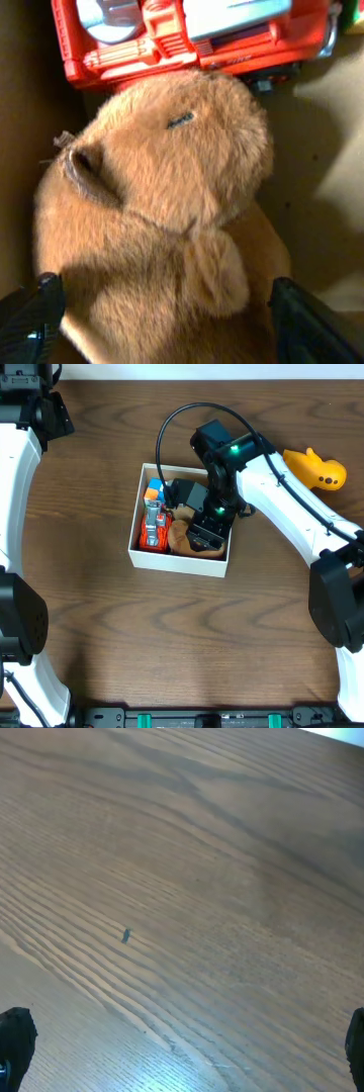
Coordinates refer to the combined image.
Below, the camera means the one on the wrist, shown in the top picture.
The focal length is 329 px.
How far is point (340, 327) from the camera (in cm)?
6.7
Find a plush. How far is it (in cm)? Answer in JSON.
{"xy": [159, 192], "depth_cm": 8.8}
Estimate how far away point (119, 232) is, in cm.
9.0
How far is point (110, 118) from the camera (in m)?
0.096
